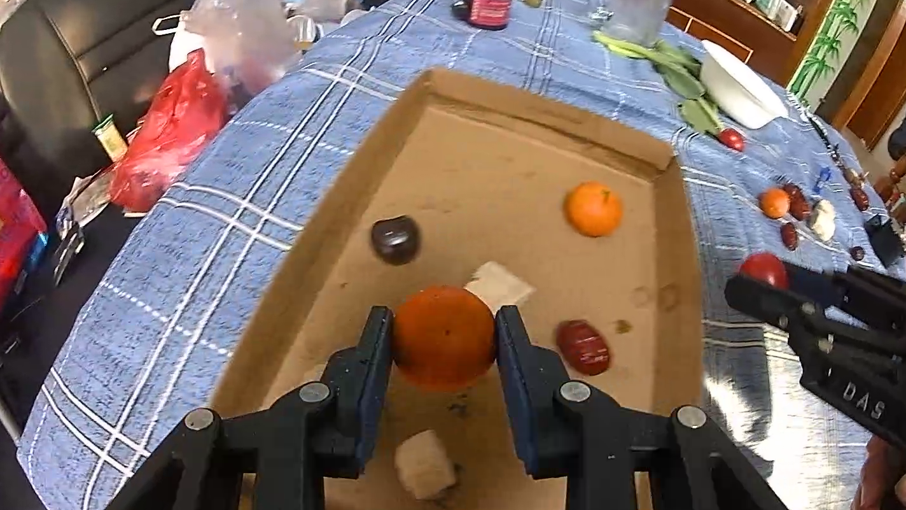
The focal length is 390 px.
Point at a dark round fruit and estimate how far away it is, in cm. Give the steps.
Pixel: (394, 239)
Opposite edges: (371, 246), (421, 236)
Size in pixels = √((421 − 371)² + (246 − 236)²) = 51 px
Physical size ≈ 2.7 cm
Distance = focal length × physical size ÷ size in pixels = 390 × 2.7 ÷ 51 = 20.6 cm
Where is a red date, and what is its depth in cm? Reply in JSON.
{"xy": [584, 346], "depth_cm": 17.7}
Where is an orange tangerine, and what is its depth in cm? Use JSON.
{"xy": [444, 337], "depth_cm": 10.7}
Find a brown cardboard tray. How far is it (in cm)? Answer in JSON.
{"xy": [504, 104], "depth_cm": 28.4}
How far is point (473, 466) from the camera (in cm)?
15.1
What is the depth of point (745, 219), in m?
0.280
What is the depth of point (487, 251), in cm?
22.6
